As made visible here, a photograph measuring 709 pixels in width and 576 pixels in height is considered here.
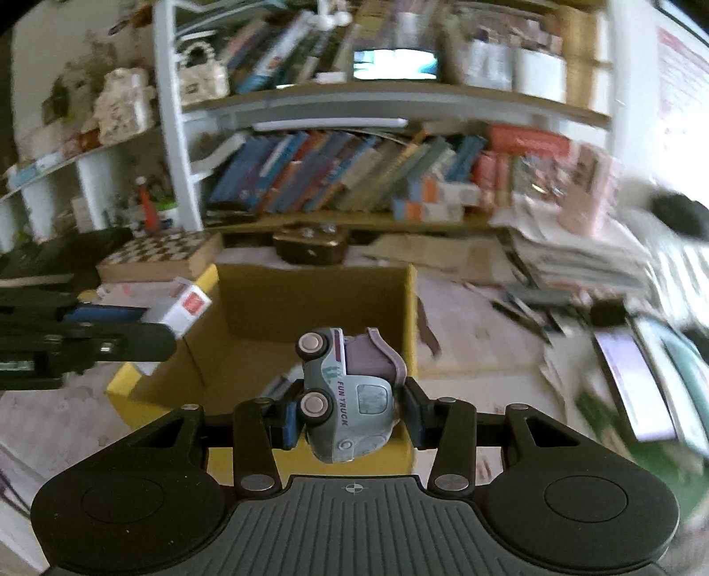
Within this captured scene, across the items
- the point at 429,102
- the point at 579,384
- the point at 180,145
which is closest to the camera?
the point at 579,384

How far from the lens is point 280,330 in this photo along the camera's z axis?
1.364ft

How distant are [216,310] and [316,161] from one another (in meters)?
0.437

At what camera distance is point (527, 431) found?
0.224ft

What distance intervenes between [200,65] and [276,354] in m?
0.600

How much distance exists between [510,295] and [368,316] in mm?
252

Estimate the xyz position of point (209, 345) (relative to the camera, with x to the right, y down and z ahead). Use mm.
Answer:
(-178, 48, 371)

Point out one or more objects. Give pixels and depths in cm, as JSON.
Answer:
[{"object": "bookshelf", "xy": [355, 177], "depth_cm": 68.9}, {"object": "yellow box", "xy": [310, 310], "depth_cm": 38.9}, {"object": "pale blue toy truck", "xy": [350, 395], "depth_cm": 11.9}, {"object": "counter", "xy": [479, 328], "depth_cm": 43.8}]

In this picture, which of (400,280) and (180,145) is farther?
(180,145)

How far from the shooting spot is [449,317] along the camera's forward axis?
0.461 metres

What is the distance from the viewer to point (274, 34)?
1.606 ft

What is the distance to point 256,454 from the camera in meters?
0.066

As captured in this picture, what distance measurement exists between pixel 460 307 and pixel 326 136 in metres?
0.452

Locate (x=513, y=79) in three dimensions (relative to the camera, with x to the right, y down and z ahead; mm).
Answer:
(296, -428, 465)

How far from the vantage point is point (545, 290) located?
0.483m

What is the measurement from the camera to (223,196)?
2.369 feet

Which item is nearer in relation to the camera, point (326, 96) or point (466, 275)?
point (466, 275)

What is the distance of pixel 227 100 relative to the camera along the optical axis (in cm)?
54.0
